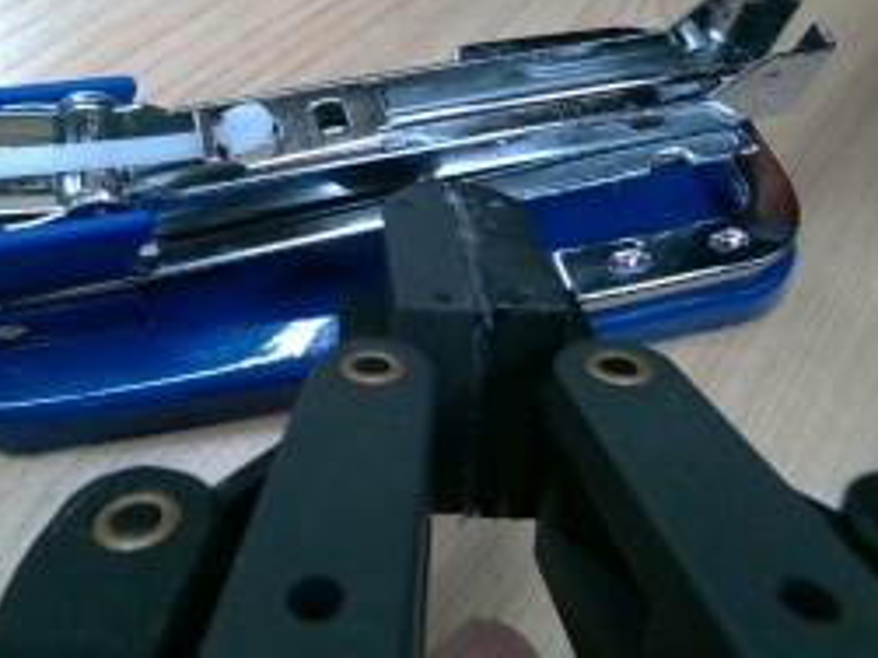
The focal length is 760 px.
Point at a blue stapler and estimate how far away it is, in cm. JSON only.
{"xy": [141, 239], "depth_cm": 9.3}
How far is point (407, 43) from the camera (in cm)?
16.0
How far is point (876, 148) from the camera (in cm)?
15.4
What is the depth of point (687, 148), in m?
0.12
